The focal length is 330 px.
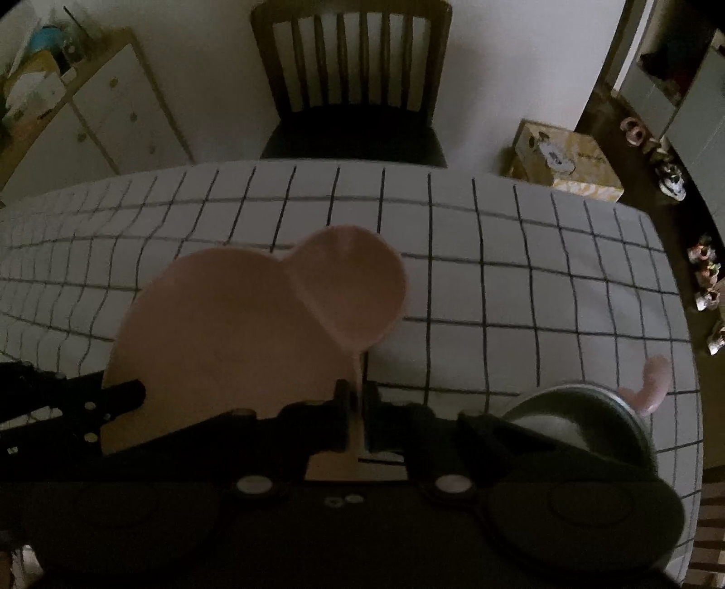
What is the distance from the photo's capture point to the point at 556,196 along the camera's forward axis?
26.5 centimetres

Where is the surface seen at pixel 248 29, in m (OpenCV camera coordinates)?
(-0.281, -0.731, 0.629)

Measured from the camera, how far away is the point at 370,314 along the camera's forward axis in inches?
6.71

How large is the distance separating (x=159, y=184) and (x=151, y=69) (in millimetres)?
845

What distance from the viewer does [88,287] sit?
0.246 meters

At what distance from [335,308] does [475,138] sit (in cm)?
100.4

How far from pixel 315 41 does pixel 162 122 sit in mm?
566

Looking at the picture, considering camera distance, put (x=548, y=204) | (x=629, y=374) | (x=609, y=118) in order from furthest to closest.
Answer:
(x=609, y=118) → (x=548, y=204) → (x=629, y=374)

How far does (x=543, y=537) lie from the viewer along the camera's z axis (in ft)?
0.121

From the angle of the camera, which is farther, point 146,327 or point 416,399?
point 416,399

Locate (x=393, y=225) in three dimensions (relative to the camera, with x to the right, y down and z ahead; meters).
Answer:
(0.029, -0.063, 0.254)

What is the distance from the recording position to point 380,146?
748 mm

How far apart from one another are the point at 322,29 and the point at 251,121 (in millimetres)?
410

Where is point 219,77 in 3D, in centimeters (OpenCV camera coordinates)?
(-40.2, -68.0, 77.1)

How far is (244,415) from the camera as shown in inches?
3.35

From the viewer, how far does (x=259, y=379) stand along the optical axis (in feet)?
0.584

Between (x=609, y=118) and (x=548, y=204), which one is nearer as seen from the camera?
(x=548, y=204)

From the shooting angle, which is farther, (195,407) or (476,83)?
(476,83)

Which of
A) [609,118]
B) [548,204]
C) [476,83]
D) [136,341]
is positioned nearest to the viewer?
[136,341]

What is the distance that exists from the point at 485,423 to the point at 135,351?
0.599 ft

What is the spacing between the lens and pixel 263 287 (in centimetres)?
17.6

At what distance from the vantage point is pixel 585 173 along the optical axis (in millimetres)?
734

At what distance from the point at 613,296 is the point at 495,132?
0.886 meters
